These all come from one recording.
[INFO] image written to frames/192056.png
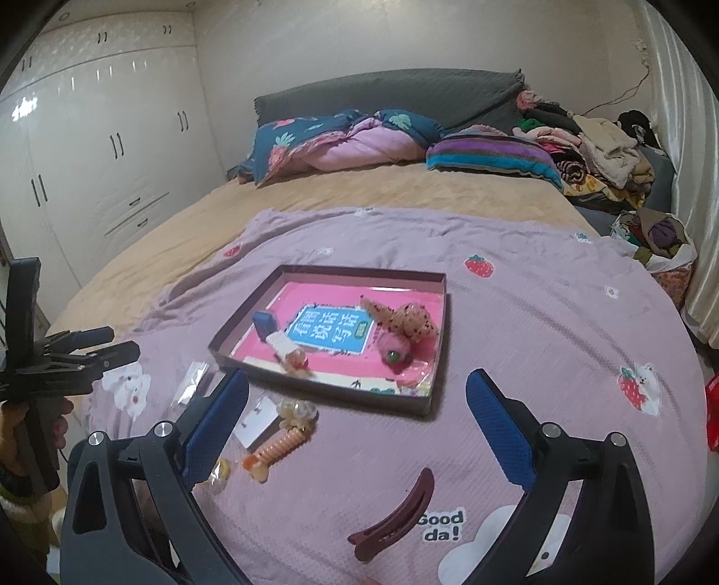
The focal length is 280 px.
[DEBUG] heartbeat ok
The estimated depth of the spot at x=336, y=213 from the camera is 734 mm.
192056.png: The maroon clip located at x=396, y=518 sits 179 mm from the camera.
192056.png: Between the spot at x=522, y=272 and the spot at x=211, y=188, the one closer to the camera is the spot at x=522, y=272.
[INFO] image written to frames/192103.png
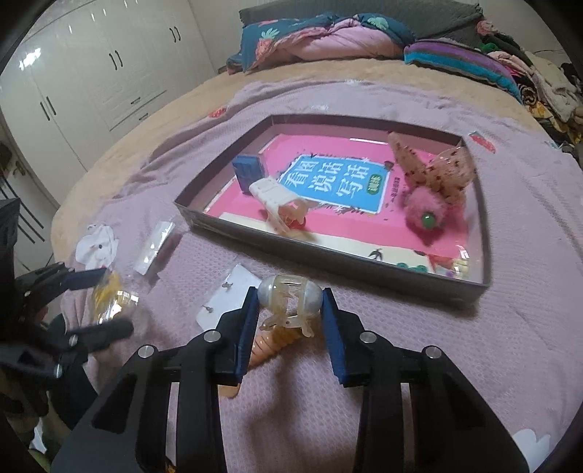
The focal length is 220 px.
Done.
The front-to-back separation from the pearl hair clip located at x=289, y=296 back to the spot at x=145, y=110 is 1507 mm.
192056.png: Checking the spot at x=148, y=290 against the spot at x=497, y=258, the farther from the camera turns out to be the spot at x=148, y=290.
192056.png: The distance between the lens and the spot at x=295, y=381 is 303 mm.
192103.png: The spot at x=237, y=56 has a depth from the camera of 1108 mm.
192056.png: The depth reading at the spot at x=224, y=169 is 2563 mm.
